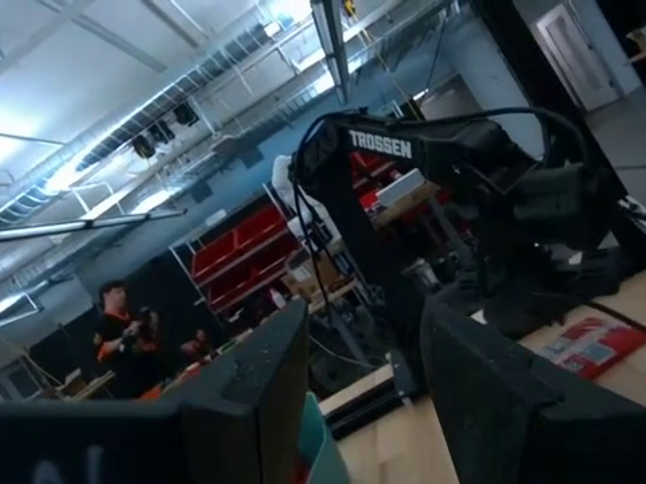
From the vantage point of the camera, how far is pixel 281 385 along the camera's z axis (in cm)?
7.1

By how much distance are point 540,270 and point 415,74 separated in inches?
191.93

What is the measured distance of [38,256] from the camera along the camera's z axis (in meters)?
4.90

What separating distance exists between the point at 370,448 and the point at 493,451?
610 mm

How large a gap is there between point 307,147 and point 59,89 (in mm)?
3897

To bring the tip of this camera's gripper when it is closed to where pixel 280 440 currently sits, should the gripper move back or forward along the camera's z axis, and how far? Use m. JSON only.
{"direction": "back", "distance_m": 0.038}

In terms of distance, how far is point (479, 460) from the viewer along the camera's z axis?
75 millimetres

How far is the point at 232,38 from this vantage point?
148.08 inches

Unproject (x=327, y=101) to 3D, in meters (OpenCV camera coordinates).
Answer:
(0.058, -1.601, 4.971)

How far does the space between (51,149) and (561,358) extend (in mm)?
4849

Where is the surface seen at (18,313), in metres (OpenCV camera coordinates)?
(-3.447, 0.815, 4.958)

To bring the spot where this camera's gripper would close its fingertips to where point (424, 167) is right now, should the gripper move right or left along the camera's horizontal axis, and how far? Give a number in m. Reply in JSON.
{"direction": "right", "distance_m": 0.098}

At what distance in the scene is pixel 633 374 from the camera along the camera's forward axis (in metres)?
0.45

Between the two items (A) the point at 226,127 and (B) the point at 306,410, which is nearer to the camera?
(B) the point at 306,410

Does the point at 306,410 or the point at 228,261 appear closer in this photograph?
the point at 306,410

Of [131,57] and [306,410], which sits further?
[131,57]

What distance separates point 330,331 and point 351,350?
0.774ft

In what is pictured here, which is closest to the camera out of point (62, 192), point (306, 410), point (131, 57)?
point (306, 410)

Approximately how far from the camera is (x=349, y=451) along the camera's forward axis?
0.65 meters

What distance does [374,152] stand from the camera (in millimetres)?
530

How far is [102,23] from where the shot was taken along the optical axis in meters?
3.30

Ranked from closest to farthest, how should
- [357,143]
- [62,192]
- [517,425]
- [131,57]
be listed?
[517,425], [357,143], [131,57], [62,192]

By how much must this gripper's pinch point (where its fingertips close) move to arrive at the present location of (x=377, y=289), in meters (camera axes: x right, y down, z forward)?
(0.070, 0.052, 0.546)

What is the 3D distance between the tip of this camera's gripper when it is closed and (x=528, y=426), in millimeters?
52

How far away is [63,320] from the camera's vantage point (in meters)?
4.92

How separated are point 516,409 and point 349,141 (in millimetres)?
517

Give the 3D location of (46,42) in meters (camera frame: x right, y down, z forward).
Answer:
(-2.006, -1.452, 3.192)
